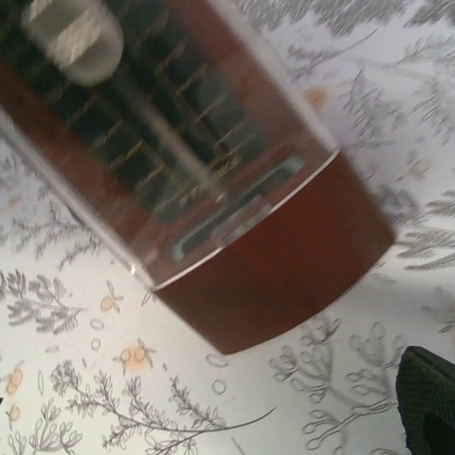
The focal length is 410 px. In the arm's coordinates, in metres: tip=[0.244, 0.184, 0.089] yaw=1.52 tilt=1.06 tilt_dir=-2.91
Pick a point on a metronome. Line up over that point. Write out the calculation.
Metronome: at (272, 213)
Where the gripper would land: (301, 417)
Offset right in the picture ≈ 0.015 m (measured parallel to the ground, though from here the point appears left of the landing spot)
Offset up in the picture ≈ 0.052 m
Picture right, in the arm's axes = (cos(yaw), sin(yaw)) = (cos(1.52), sin(1.52)) = (0.051, 0.999)
Picture up, in the arm's axes = (-sin(yaw), cos(yaw)) = (-0.999, 0.051)
Move = offset right · picture right + offset up · picture up = 0.015 · (0.051, 0.999) + 0.052 · (-0.999, 0.051) = (-0.051, 0.018) m
Goal = tip + move = (0.244, 0.184) + (-0.051, 0.018) = (0.193, 0.202) m
Length of the move = √((-0.051)² + 0.018²) = 0.054 m
Lined up before the move (within 0.02 m)? 0.054 ≥ 0.02, so no
